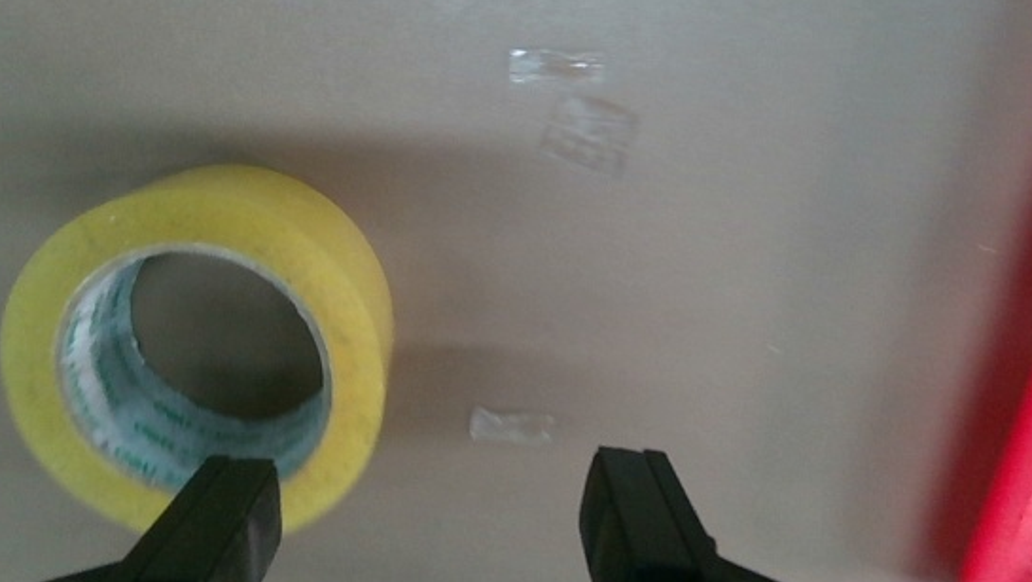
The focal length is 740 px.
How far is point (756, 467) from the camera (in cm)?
28.2
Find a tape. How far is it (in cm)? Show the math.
Pixel: (120, 438)
Opposite edges: (0, 344), (388, 349)
Apparent size = √((388 - 0)² + (349 - 344)²) = 388 px
Physical size ≈ 10.7 cm
Depth = focal length · physical size / apparent size = 740 · 10.7 / 388 = 20.4 cm
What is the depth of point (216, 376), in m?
0.260
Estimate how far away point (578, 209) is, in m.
0.253
